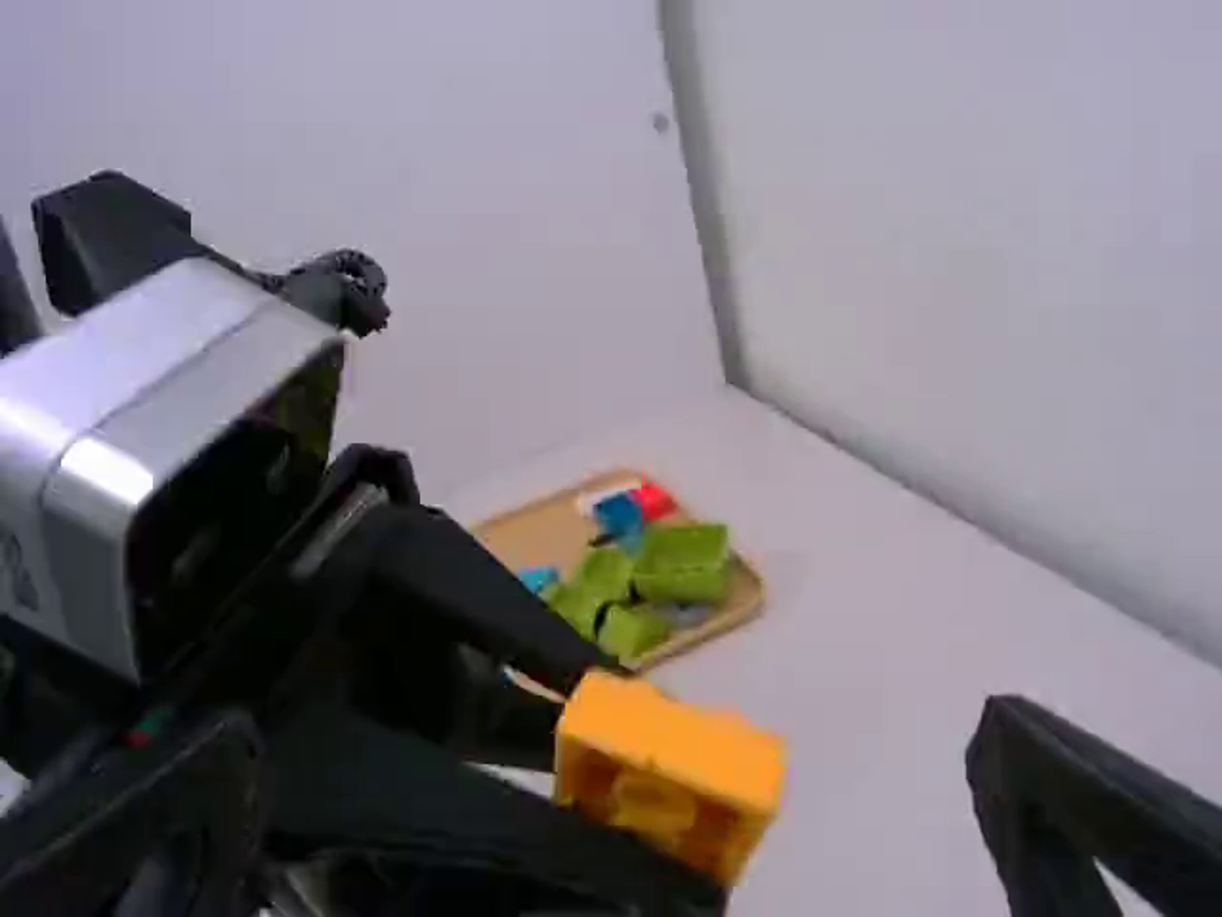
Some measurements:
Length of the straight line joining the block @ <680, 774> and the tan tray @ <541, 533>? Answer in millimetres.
605
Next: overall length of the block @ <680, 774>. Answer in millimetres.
32
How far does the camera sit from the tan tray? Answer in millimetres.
704
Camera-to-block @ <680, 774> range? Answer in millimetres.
104
